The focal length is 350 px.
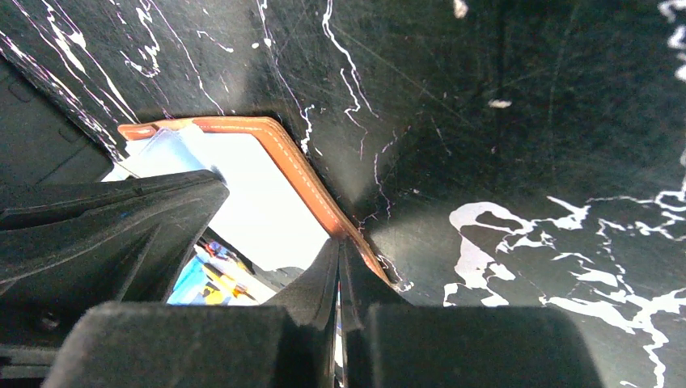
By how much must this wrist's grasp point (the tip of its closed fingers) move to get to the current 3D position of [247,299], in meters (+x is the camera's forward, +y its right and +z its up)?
(0.598, -0.204, -0.198)

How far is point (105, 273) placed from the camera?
0.420 ft

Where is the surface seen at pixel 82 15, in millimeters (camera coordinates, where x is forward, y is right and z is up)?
(134, -101, 70)

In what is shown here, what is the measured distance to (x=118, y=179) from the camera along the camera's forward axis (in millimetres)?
412

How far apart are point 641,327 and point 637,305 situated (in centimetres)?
1.1

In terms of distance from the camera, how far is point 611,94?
4.9 centimetres

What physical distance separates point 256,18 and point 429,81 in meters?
0.043

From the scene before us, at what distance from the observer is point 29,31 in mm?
191

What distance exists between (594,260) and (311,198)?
8.7 cm

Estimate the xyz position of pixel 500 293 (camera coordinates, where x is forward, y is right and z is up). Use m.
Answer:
(0.112, 0.051, -0.031)

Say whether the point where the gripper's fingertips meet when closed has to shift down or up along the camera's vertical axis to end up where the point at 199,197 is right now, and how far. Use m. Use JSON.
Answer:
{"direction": "up", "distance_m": 0.019}

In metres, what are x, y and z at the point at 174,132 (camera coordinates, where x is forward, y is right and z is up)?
(0.159, -0.077, 0.030)

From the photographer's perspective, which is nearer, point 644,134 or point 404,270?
point 644,134

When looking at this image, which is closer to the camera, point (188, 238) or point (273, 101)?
point (273, 101)

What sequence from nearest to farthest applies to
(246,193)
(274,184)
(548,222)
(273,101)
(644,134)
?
(644,134), (548,222), (273,101), (274,184), (246,193)

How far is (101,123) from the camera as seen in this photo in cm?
27.4

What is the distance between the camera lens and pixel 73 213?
0.392ft

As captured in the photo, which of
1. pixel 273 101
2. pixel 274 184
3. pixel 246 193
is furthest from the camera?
pixel 246 193

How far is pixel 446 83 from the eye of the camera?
0.063 metres

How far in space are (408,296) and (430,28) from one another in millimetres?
134

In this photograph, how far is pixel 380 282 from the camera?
0.093 m

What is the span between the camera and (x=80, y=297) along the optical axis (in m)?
0.124

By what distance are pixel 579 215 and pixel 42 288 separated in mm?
150

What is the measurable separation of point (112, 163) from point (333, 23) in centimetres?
41.5

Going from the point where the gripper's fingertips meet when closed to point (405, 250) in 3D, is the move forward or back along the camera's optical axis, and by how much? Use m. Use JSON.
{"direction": "back", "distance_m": 0.021}

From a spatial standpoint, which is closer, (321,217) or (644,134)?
(644,134)

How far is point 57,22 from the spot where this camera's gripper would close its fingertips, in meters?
0.159
